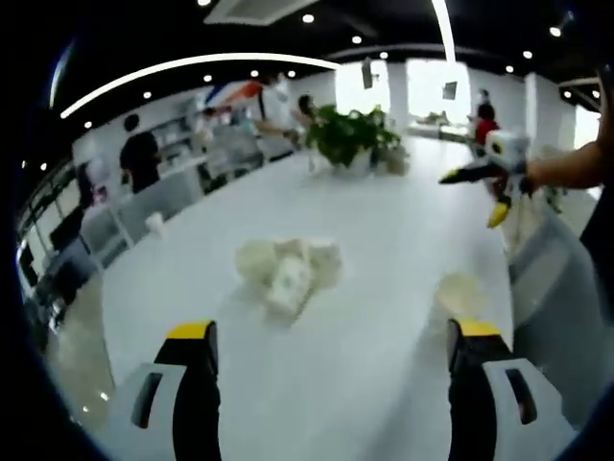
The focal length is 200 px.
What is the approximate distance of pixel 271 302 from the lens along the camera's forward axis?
293 millimetres

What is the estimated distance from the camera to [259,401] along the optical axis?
197 millimetres

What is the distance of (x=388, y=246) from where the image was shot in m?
0.442

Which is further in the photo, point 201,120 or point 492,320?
point 201,120

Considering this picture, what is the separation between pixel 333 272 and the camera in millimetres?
357

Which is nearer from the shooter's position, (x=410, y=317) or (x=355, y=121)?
(x=410, y=317)

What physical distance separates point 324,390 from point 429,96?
573.4 centimetres

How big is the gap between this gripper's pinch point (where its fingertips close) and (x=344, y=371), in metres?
0.175

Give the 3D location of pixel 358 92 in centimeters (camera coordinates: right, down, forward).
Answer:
(85.5, -403.5, 473.3)

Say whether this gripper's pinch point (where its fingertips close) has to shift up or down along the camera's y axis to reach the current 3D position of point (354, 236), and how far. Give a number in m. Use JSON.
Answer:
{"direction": "up", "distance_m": 0.047}

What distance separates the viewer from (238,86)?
419.8 centimetres

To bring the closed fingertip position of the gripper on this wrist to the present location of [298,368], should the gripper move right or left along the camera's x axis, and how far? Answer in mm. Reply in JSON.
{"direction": "left", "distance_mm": 39}

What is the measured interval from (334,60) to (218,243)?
6108 mm

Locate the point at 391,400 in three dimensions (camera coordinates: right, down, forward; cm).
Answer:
(8.1, 20.9, 18.8)

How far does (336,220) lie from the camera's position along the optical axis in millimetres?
555

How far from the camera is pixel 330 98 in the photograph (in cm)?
521.1

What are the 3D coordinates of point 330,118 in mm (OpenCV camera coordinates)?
(9, -429, 668)

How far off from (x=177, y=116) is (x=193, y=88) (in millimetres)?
851

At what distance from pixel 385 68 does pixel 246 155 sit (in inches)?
186.02

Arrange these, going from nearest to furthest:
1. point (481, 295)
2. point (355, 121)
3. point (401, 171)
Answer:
point (481, 295) → point (355, 121) → point (401, 171)

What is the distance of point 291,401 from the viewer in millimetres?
199

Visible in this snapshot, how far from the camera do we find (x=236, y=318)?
0.319 metres

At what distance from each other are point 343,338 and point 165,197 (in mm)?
1165

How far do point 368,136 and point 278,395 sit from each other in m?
0.806

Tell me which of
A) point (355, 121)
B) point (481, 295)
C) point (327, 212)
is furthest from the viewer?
point (355, 121)

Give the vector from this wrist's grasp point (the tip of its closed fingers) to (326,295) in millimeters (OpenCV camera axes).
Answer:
(0, 55, 226)
